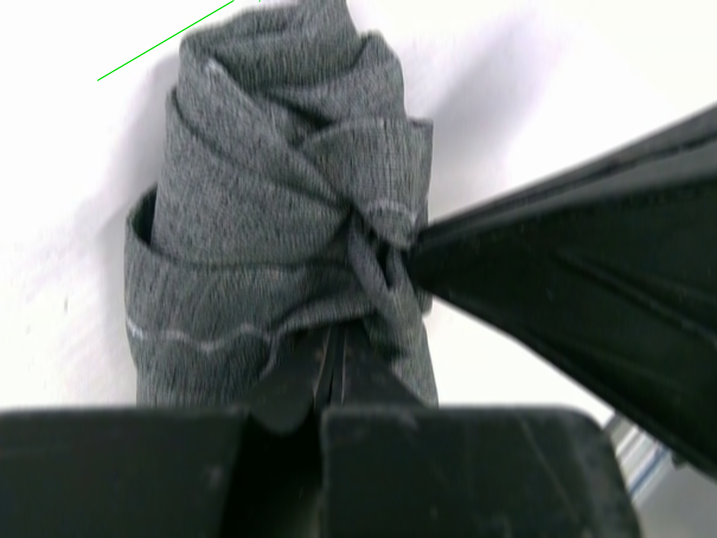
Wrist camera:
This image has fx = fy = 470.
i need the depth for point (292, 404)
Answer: 7.7 centimeters
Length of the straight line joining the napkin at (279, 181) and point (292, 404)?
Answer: 4.7 centimeters
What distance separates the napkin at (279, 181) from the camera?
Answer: 9.9 centimeters
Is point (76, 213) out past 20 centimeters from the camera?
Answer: nope
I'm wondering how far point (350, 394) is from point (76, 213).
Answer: 7.9 centimeters
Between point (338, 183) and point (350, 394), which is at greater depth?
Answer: point (338, 183)
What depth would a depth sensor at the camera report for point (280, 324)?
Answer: 12.0 centimeters
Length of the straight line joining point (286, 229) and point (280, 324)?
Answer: 2.8 centimeters
